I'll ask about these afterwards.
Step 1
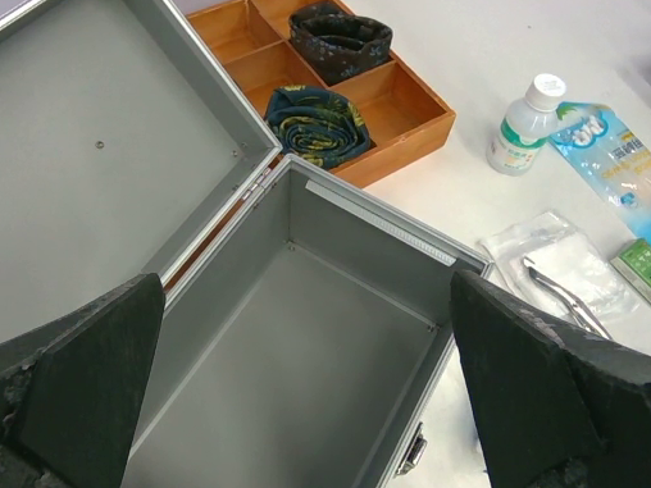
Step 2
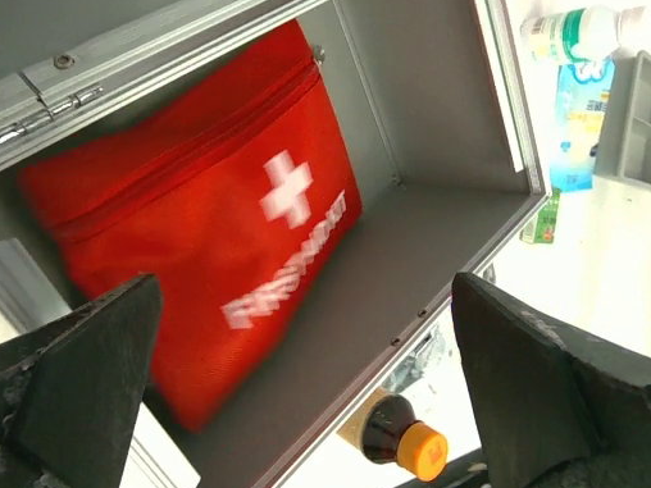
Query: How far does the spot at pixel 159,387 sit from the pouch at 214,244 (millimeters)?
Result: approx. 70 millimetres
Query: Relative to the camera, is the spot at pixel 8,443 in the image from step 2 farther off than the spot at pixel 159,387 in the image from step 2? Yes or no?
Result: no
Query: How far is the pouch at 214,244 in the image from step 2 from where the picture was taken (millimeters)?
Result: approx. 243 millimetres
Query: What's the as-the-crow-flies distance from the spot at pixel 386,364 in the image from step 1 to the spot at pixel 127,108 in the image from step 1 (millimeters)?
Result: approx. 265 millimetres
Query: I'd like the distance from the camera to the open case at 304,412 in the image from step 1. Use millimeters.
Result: approx. 377 millimetres
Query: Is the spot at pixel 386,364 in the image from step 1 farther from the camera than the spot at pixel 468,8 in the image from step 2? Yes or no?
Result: yes
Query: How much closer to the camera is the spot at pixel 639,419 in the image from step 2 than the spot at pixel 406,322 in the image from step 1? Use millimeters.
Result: 351 millimetres
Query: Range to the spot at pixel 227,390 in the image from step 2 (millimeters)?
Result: approx. 246 millimetres
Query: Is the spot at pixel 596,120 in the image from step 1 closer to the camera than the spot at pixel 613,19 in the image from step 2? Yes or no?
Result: no
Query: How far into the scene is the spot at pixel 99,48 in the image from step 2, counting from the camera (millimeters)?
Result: approx. 130 millimetres
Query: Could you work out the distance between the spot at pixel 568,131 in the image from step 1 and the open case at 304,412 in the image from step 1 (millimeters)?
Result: approx. 388 millimetres
